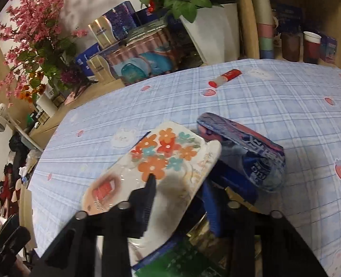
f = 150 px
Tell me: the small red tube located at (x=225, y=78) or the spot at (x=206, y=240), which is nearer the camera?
The spot at (x=206, y=240)
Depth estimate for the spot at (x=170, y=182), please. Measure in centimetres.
12.7 cm
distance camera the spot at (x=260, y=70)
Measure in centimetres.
27.5 cm
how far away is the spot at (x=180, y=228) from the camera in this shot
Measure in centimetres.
10.0 cm
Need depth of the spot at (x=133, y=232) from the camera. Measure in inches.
2.6 in
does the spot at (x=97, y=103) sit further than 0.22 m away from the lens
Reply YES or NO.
YES
